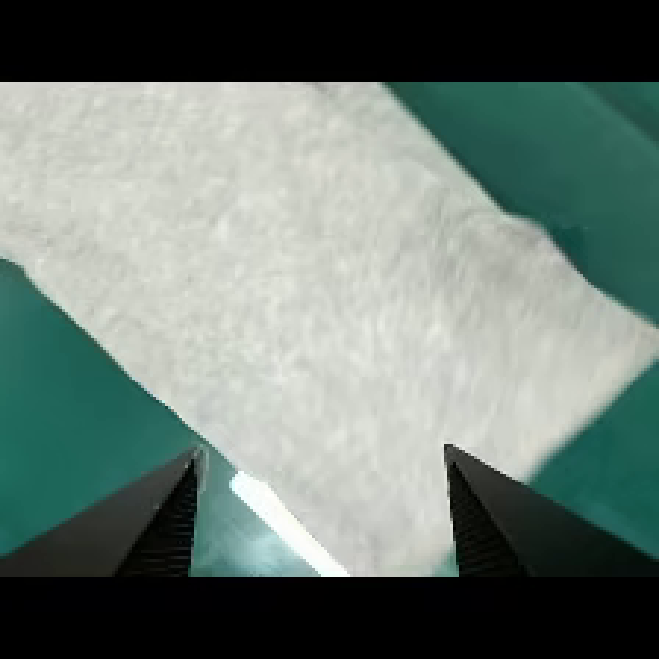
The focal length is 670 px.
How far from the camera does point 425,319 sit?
282 millimetres

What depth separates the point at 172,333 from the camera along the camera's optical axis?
31.3 cm

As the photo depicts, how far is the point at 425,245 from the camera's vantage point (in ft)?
0.915

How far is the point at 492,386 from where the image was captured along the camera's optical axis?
278mm

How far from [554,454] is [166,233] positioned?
19.4 centimetres

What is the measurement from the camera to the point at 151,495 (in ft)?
0.440

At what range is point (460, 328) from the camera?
0.914 feet

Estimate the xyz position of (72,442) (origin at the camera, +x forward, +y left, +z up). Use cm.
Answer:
(34.0, 10.8, -3.9)

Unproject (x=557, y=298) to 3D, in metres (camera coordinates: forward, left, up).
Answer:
(0.269, -0.108, 0.027)

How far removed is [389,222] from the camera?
282mm

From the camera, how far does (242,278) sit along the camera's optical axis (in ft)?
0.987

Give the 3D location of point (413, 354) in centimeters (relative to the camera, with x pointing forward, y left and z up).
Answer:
(28.4, -5.4, 0.5)

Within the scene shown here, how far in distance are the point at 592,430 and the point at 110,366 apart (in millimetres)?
218

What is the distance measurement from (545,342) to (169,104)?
0.637 feet

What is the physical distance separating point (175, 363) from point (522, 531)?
0.691ft

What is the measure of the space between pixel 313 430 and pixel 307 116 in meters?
0.136

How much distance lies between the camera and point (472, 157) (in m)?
0.288

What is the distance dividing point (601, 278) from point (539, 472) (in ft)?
0.276
